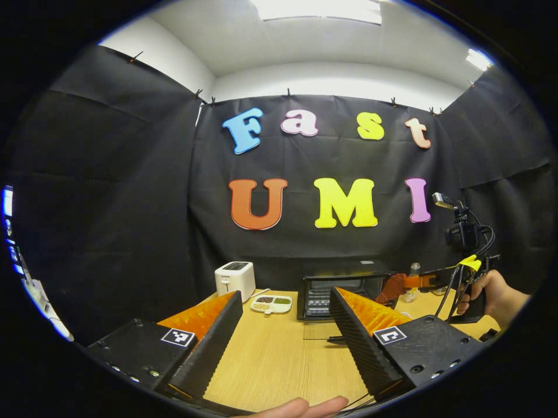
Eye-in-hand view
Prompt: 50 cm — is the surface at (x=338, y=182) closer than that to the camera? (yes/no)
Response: no

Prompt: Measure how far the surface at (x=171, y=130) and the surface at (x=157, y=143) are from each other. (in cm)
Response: 12.9 cm

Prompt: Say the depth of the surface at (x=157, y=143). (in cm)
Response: 72.6 cm

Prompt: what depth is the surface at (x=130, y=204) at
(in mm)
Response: 610 mm

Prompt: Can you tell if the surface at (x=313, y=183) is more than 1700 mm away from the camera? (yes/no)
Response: no

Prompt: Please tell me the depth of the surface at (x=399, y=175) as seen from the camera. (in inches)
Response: 34.0 in

